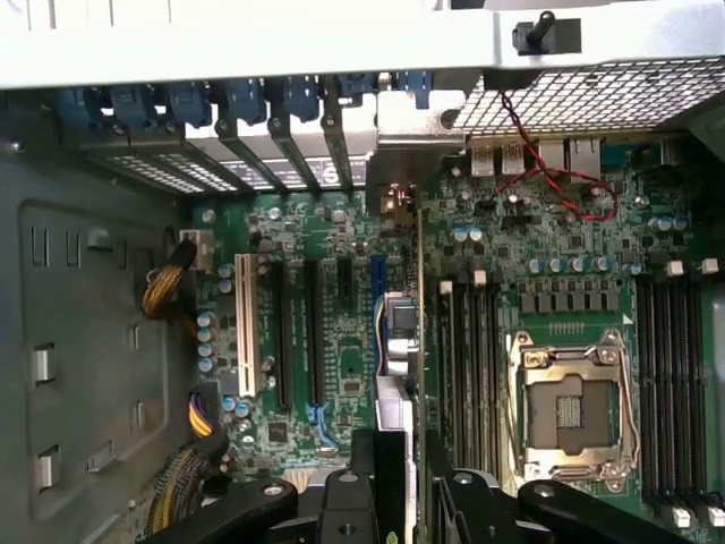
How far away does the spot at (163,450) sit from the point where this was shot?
Close to 24.8cm.
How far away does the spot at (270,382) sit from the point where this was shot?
Close to 28.0cm.
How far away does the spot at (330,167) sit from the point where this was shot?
Close to 25.2cm.
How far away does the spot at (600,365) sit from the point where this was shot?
Close to 27.1cm.
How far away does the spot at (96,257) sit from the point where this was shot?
Close to 19.5cm.
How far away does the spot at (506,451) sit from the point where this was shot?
Close to 27.5cm.
